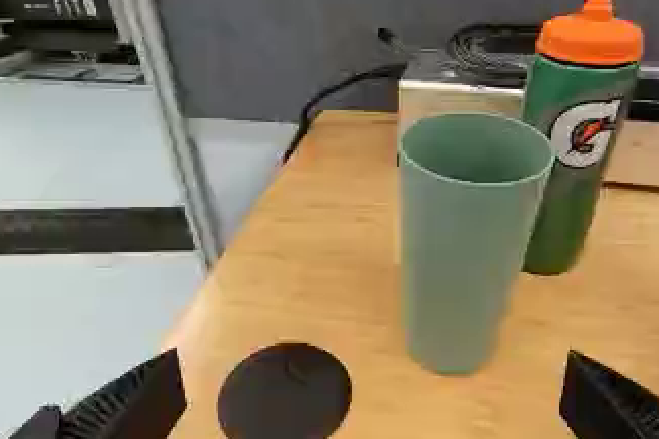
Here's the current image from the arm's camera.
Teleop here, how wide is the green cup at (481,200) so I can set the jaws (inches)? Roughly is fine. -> 3 in
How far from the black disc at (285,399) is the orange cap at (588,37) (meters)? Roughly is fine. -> 0.32 m
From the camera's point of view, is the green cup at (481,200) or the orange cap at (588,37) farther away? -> the orange cap
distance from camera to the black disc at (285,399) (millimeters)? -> 337 mm
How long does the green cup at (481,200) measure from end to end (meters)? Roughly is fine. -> 0.17 m
